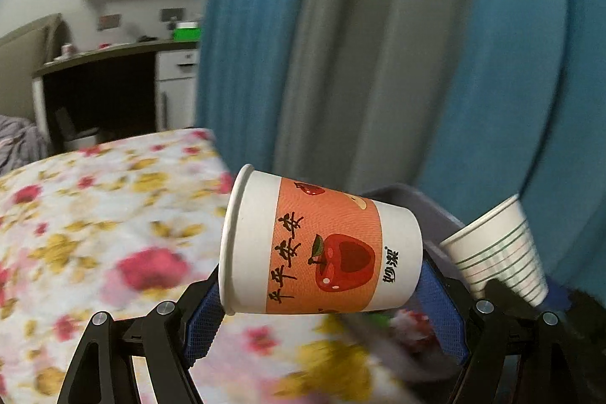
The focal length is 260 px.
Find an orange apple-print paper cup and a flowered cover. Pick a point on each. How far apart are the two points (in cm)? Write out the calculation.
Orange apple-print paper cup: at (301, 247), depth ≈ 8.8 cm
Flowered cover: at (114, 226), depth ≈ 24.5 cm
Offset in the image plane ≈ 26.4 cm
Depth offset = 24.5 − 8.8 = 15.7 cm
Total distance = √(offset in the image plane² + depth offset²) = √(26.4² + 15.7²) = 30.7 cm
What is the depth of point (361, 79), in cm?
38.4
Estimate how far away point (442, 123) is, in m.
0.36
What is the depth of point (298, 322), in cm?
21.8
